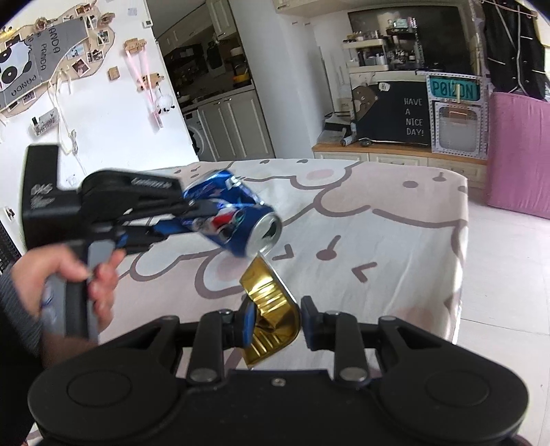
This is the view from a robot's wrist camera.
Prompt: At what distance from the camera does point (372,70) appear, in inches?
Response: The camera is 57.5 in from point (372,70).

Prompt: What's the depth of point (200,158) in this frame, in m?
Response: Looks like 2.783 m.

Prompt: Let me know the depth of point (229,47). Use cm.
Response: About 203.3 cm from the camera.

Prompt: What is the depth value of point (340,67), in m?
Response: Point (340,67) sits about 1.859 m away.

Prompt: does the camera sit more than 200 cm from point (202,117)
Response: Yes.

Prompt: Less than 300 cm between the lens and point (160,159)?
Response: Yes.

